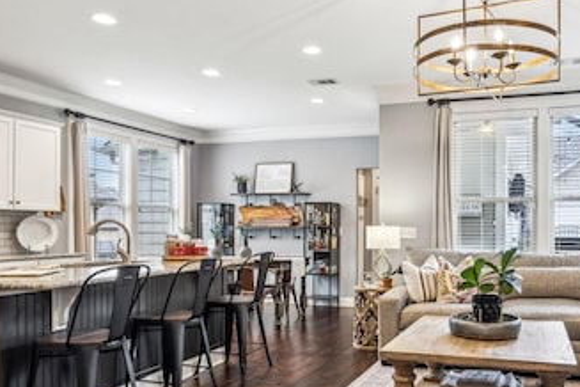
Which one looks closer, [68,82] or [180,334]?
[180,334]

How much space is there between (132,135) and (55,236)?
6.13 feet

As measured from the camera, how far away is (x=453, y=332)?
123 inches

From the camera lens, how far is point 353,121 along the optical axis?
26.9ft

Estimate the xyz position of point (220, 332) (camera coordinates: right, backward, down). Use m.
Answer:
(-0.63, -5.29, 1.34)

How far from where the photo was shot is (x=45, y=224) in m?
6.59

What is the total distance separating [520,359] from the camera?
2.53 metres

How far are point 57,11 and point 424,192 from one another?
377cm

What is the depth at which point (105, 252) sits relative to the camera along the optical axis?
7660mm

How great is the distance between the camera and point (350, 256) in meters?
8.24

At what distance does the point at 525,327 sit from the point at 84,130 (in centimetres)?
556

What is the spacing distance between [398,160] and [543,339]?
3.39 m

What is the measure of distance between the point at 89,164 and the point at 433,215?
4.35 meters

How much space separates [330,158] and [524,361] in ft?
20.1

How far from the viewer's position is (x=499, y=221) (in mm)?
5623

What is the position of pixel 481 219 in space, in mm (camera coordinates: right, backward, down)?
(2122, -5727, 283)

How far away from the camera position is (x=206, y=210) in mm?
8917

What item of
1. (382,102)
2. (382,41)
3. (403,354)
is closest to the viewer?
(403,354)

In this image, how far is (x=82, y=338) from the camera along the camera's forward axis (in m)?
3.14

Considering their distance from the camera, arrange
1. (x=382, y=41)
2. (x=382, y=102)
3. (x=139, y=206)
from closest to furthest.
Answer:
1. (x=382, y=41)
2. (x=382, y=102)
3. (x=139, y=206)

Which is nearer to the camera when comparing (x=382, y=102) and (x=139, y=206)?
(x=382, y=102)

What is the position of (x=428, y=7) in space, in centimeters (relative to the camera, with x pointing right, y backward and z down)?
(102, -392, -133)

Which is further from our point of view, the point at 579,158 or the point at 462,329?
the point at 579,158
